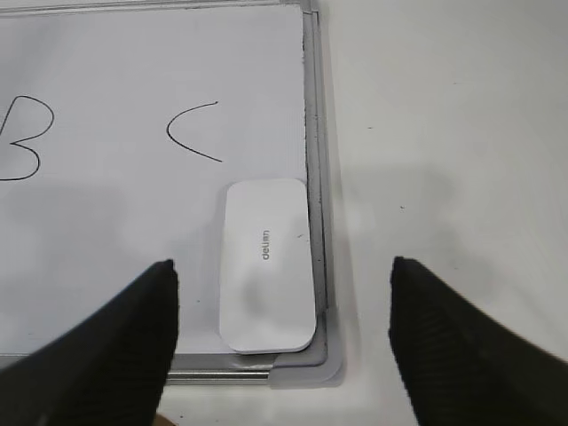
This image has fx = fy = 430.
### Looking at the white eraser at x=265, y=265, how wide is it?
5.8 centimeters.

### what is distance of the white eraser at x=265, y=265 to the camera
27.9 centimeters.

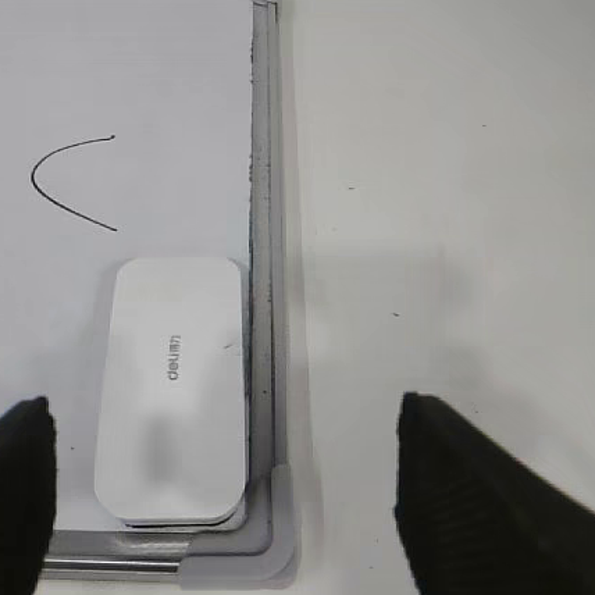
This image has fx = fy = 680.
### what is distance of the white eraser at x=171, y=394 to the camera
27.9 centimeters.

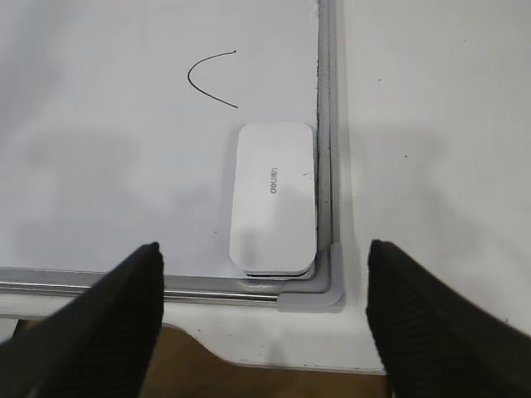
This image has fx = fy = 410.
### what is distance of the white eraser at x=274, y=197 to the camera
28.8 centimeters.

